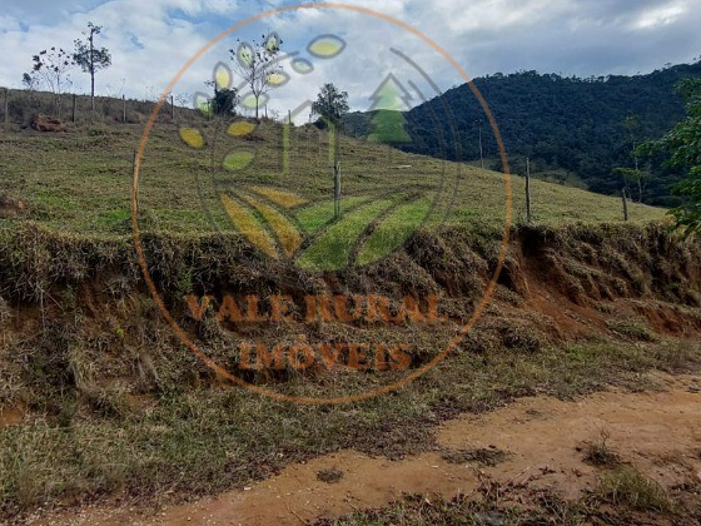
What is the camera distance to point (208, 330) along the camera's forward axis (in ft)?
20.9

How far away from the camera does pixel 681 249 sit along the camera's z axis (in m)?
11.4

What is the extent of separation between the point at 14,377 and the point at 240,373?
2.36 m

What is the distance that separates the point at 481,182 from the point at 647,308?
8244mm

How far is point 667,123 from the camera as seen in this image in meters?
45.2

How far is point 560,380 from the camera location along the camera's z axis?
711 cm

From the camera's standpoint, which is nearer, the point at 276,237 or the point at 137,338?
the point at 137,338

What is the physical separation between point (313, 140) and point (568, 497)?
32.4 ft

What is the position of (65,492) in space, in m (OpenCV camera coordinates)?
(-2.23, 1.73, 3.98)

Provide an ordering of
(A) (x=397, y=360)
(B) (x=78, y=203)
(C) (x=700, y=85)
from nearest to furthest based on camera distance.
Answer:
(C) (x=700, y=85), (A) (x=397, y=360), (B) (x=78, y=203)

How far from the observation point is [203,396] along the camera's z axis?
5605mm

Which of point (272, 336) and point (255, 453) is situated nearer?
point (255, 453)

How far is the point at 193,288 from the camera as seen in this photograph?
260 inches

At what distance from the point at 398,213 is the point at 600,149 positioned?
39.0 meters

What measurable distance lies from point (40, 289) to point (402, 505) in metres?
4.54

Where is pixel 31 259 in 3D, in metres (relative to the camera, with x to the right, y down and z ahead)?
(-3.78, -0.07, 5.66)

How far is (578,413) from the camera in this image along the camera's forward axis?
6116 millimetres

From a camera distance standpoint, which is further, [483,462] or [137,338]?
[137,338]

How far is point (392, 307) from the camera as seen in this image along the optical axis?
782cm

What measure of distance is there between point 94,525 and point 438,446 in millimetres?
3021

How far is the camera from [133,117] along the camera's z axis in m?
29.8

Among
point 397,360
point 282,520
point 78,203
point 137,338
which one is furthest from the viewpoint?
point 78,203

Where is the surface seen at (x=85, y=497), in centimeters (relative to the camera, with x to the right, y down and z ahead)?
(-207, 177, 399)
